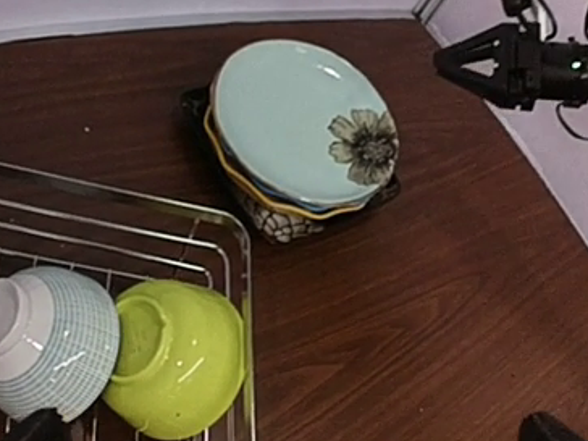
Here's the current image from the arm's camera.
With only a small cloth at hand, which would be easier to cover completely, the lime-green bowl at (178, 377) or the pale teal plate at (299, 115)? The lime-green bowl
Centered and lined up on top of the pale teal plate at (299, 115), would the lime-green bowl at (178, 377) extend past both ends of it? No
